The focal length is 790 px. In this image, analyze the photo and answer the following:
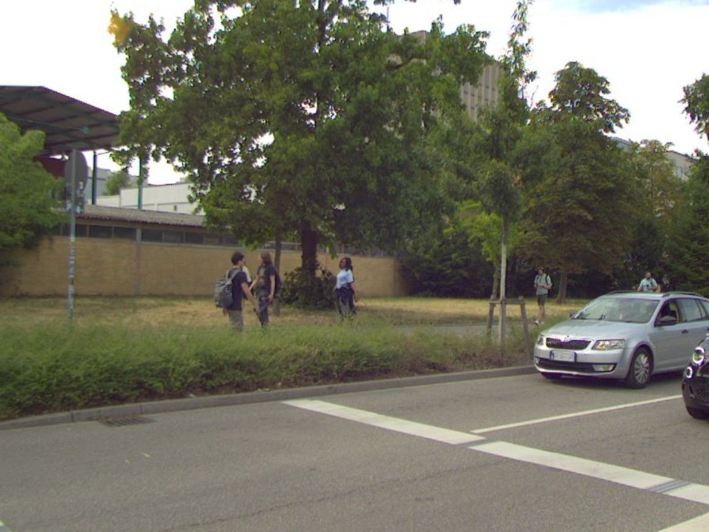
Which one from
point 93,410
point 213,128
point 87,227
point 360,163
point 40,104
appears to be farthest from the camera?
point 40,104

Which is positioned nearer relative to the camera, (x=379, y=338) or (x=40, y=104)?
(x=379, y=338)

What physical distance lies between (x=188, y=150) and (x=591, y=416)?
16851mm

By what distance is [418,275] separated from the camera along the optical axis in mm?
41871

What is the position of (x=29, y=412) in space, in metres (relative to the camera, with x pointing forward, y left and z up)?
(8.66, 3.51, -1.54)

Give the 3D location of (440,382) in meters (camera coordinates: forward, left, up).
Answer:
(11.70, -1.29, -1.68)

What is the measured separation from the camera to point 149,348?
9.70 m

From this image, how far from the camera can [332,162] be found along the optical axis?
64.3 ft

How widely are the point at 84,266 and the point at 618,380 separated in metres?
22.0

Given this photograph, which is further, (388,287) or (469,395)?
(388,287)

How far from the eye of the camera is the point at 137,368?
9.28 m

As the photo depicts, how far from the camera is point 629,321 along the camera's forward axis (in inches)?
480

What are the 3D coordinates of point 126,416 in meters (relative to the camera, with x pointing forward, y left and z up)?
(8.77, 2.51, -1.60)

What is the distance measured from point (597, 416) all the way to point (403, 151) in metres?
11.6

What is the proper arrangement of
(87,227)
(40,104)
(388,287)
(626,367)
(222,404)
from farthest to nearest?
(40,104), (388,287), (87,227), (626,367), (222,404)

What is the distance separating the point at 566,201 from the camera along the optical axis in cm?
3475

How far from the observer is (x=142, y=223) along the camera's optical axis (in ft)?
101

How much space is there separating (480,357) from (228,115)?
33.1 ft

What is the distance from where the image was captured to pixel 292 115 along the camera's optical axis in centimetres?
2046

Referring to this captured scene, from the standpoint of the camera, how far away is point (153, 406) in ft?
30.0

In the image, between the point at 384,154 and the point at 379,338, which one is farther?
the point at 384,154

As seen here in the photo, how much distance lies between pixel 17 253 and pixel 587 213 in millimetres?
23135

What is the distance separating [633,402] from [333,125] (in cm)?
1129
